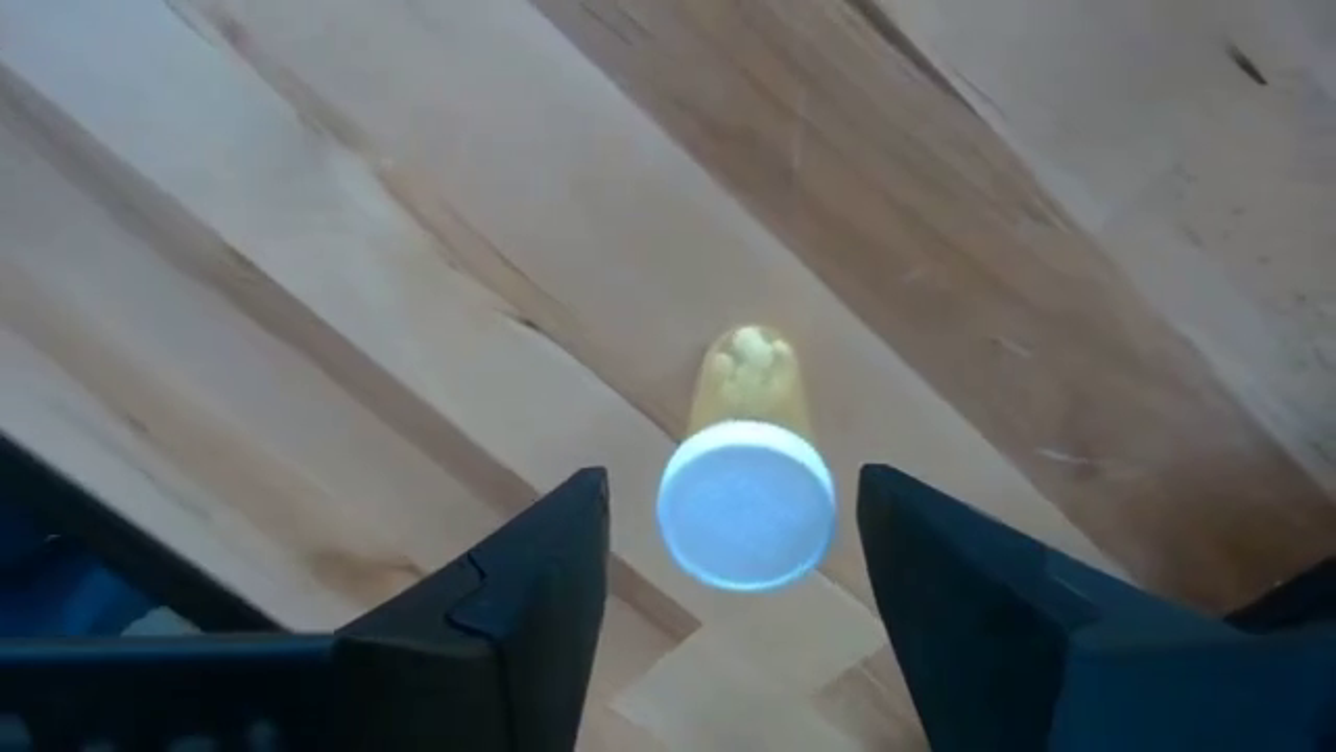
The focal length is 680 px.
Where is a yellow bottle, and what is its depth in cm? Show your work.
Location: (744, 487)
Edge pixels: (661, 484), (812, 443)
Size in pixels = √((812 − 661)² + (484 − 443)²) = 156 px
Actual size ≈ 2.3 cm
Distance = focal length × actual size ÷ size in pixels = 680 × 2.3 ÷ 156 = 10.0 cm
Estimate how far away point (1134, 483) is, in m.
0.16
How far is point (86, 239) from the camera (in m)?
0.16
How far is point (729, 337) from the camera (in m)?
0.16
